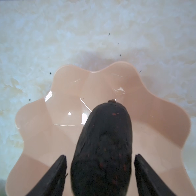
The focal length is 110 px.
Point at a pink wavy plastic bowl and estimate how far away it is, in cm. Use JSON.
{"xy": [164, 122], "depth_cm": 15.3}
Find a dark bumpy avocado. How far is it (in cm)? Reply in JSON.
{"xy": [102, 149], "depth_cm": 8.0}
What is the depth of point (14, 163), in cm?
23.0
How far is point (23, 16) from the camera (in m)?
0.300
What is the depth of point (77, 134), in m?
0.210
